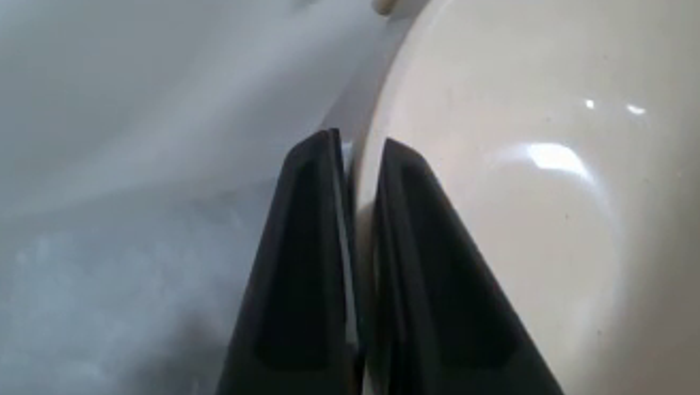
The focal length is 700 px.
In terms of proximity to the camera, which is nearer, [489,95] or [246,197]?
[489,95]

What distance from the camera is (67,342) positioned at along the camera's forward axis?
0.755 metres

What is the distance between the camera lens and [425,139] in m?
0.159

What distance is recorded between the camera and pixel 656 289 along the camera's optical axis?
187mm

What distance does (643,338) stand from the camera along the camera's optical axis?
0.185 metres

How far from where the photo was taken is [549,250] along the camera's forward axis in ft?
0.597

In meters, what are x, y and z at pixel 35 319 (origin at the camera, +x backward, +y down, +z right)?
(-0.749, 0.134, -0.346)

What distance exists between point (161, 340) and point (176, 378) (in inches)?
1.82

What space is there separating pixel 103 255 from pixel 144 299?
0.225 feet

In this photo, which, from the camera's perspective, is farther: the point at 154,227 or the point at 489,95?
the point at 154,227

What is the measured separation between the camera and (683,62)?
17.4 centimetres

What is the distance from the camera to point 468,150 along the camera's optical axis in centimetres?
17.0

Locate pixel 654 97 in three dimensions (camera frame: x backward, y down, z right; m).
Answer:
(-0.180, -0.025, 0.076)

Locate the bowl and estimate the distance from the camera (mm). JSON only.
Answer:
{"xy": [671, 206], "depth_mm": 187}

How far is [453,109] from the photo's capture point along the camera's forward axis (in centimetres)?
16.2

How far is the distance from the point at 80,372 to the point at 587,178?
70.1cm

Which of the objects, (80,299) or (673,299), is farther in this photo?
(80,299)

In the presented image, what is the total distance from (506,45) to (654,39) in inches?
1.50
